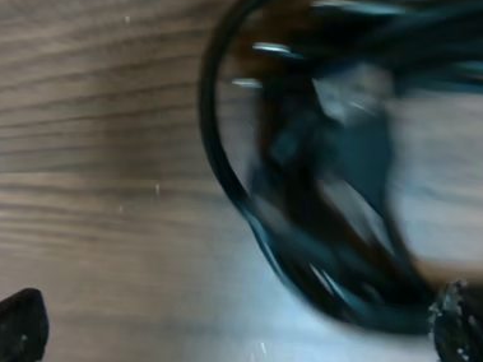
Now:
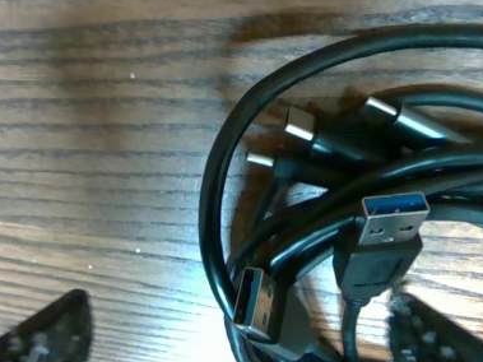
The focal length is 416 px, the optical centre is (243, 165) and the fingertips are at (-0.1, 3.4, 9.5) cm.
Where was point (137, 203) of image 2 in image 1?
[152, 140]
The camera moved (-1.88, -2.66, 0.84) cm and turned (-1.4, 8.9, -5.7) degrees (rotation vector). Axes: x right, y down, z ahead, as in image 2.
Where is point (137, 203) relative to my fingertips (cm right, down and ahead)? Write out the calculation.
Match in image 1: (152, 140)
Lens distortion: small
With the camera's turn undone = (152, 140) rotated by (1.4, -8.9, 5.7) degrees = (85, 116)
Shift in y = 116 - 203 = -87 px
Pixels from centre = 116 - 165 = -49 px
Depth = (focal length * move down - pixels from centre * move ahead) / shift = (416 * (-2.66) - (-49) * 0.84) / (-87) = (-1106.56 - (-41.16)) / (-87) = -1065.4 / (-87) = 12.2 cm
Right of the camera = (x - centre x) * depth / focal length = (137 - 243) * 12.2 / 416 = -3.1 cm
Down from the camera = (y - centre y) * depth / focal length = (203 - 165) * 12.2 / 416 = 1.1 cm
From the fingertips = (right, down, depth) - fingertips = (-3.1, 1.1, 12.2) - (-0.1, 3.4, 9.5) = (-3.0, -2.3, 2.7) cm
Between the fingers? no
